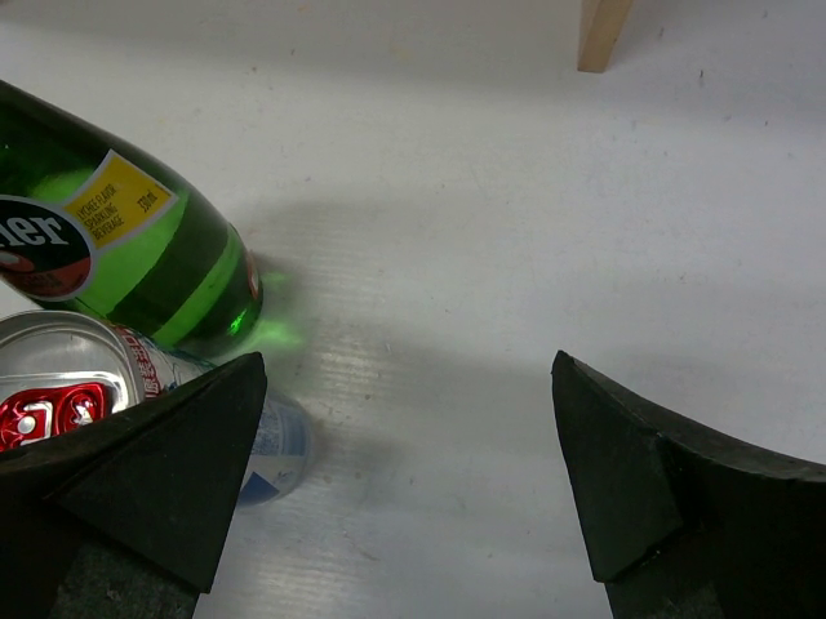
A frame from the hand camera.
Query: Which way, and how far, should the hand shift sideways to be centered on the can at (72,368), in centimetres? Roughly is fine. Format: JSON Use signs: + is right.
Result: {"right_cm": -7}
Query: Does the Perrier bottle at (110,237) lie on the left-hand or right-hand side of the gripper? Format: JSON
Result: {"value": "left"}
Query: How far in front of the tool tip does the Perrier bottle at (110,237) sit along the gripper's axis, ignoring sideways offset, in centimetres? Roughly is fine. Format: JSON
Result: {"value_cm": 3}
